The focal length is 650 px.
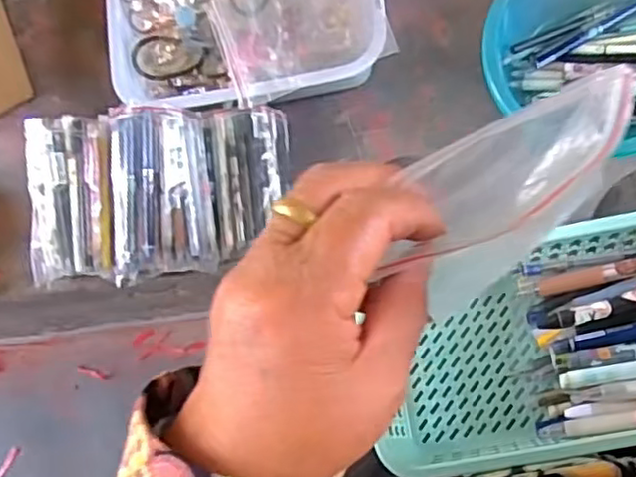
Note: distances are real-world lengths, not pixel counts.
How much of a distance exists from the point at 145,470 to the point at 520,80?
0.59 m

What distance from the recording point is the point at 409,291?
223 mm

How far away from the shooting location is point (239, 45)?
2.343 feet

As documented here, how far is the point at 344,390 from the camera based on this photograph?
7.85 inches

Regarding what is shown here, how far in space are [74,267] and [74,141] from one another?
0.12m

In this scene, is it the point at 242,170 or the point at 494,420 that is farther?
the point at 242,170

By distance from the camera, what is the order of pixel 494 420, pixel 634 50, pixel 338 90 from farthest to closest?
pixel 338 90, pixel 634 50, pixel 494 420

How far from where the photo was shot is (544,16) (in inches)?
27.00

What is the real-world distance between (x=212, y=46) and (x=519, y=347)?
479 millimetres

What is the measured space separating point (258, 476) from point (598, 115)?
0.17 m

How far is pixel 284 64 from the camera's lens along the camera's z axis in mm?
703

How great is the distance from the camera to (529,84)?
0.68 metres

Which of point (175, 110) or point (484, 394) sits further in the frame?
point (175, 110)

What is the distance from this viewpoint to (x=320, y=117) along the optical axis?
30.46 inches

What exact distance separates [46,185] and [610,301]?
572 mm

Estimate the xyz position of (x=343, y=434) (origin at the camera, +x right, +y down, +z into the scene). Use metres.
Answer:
(0.009, 0.064, 0.203)

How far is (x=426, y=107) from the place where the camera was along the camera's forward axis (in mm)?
738

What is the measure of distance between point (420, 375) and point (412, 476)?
0.239 feet

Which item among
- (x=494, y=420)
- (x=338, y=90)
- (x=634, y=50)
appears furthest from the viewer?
(x=338, y=90)

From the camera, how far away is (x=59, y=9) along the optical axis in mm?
875

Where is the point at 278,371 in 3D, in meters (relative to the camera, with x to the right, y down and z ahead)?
(-0.011, 0.040, 0.193)

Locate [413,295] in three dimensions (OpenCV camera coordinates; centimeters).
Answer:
(3.4, 2.0, 22.3)

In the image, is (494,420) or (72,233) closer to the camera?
(494,420)
